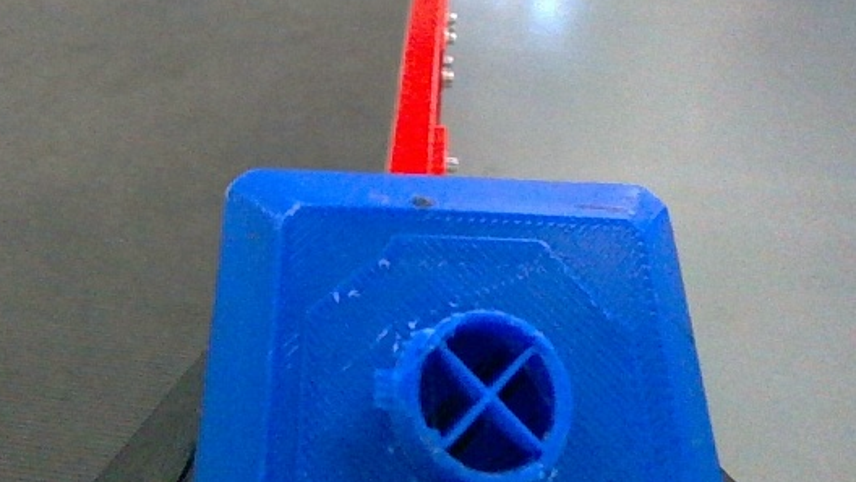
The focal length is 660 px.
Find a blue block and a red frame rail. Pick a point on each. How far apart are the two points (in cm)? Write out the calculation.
Blue block: pixel (454, 370), depth ≈ 6.1 cm
Red frame rail: pixel (419, 135), depth ≈ 50.0 cm
Difference across the image ≈ 7.0 cm
Depth difference = 50.0 - 6.1 = 43.9 cm
Straight-line distance = √(difference across the image² + depth difference²) = √(7.0² + 43.9²) = 44.5 cm
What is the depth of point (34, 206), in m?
0.442
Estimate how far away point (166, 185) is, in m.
0.455
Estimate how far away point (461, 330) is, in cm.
6.2
